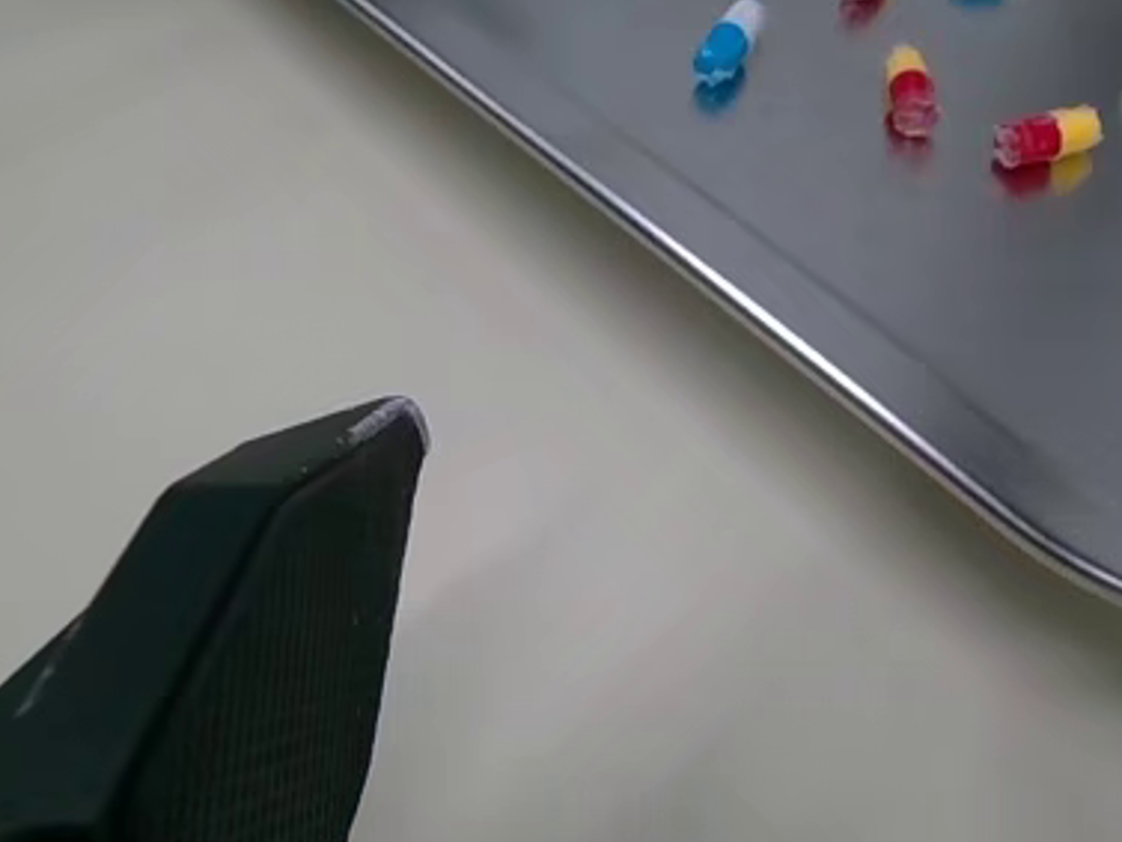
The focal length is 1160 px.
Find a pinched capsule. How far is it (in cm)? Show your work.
Position in the image: (1049, 138)
Edges: (995, 147), (1100, 126)
Apparent size = √((1100 − 995)² + (147 − 126)²) = 107 px
Physical size ≈ 1.9 cm
Depth = focal length × physical size ÷ apparent size = 1160 × 1.9 ÷ 107 = 20.6 cm
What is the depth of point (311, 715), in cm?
7.5
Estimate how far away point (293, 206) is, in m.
0.193
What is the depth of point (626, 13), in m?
0.229
